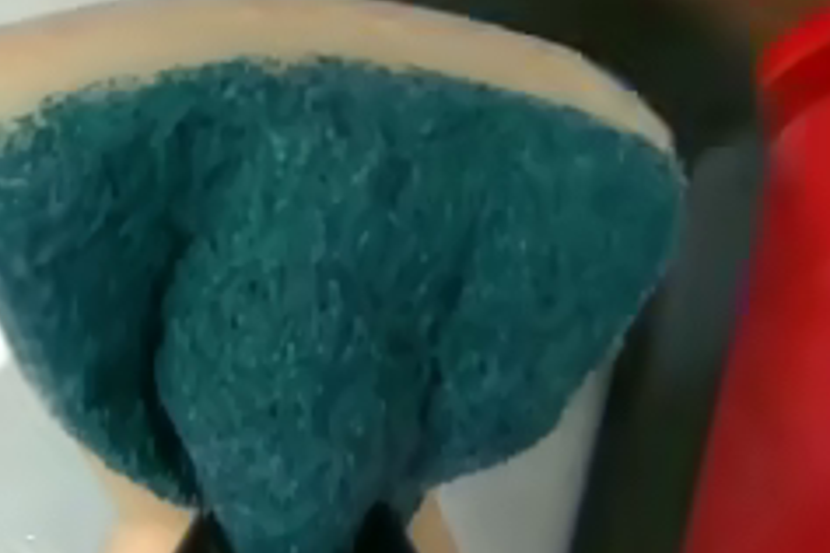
Query: Estimate the green sponge's real width, not how big it looks in the image.
Result: about 39 millimeters
Query: How far away does the green sponge sit from the point where this was shot?
Result: about 78 millimeters
